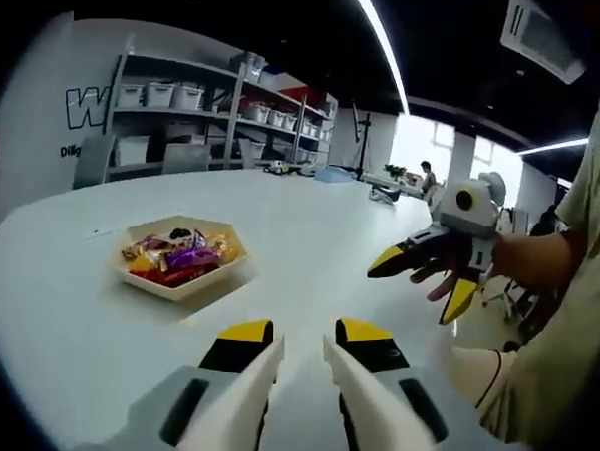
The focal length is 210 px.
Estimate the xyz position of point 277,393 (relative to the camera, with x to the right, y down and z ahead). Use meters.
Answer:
(-0.018, 0.133, 0.127)

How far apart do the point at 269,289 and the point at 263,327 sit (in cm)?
16.4

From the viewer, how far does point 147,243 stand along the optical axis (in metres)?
0.24

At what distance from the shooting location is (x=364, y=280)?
1.015 feet

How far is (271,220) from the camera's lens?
0.50 metres

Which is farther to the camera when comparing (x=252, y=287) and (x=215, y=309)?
(x=252, y=287)

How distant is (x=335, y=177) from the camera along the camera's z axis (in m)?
1.37

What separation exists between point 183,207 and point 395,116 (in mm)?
5632

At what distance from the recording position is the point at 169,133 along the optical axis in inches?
79.25

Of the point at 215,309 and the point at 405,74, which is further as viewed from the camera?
the point at 405,74

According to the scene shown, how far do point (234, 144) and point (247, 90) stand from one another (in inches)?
34.09

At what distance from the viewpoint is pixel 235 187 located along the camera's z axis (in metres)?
0.80

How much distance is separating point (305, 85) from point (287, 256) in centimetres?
441.3

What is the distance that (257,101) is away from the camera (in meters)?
2.91

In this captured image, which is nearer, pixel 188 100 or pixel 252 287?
pixel 252 287

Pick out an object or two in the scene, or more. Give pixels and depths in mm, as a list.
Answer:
- cream six-sided tray (177, 292): 181 mm

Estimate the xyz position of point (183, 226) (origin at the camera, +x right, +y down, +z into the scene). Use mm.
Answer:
(-208, 2, 337)

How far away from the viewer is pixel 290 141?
372.2 cm
